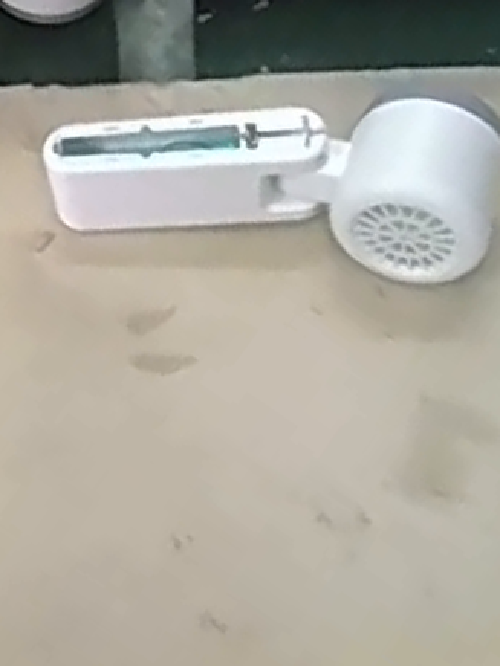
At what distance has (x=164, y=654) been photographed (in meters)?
0.386

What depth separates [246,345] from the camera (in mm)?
453

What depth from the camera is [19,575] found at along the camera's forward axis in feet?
1.301

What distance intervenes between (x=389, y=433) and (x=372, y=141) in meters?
0.107

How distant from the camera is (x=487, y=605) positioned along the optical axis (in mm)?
405

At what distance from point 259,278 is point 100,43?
148 mm

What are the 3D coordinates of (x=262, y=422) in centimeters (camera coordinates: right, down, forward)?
(0.4, 3.1, 43.6)

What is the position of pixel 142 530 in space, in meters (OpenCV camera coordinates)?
(-0.036, 0.065, 0.408)

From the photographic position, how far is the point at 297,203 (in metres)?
0.470

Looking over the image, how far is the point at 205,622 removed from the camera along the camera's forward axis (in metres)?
0.394

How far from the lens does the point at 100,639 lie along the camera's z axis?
1.270ft

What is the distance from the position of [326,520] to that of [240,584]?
0.037m

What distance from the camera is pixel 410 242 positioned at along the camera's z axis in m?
0.446

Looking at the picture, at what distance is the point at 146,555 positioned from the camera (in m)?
0.404

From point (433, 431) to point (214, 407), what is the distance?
7.8 cm

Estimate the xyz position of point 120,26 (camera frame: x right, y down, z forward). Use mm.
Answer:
(-59, -138, 547)

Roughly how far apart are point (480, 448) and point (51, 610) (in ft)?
0.517

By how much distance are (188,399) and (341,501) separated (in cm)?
6.5
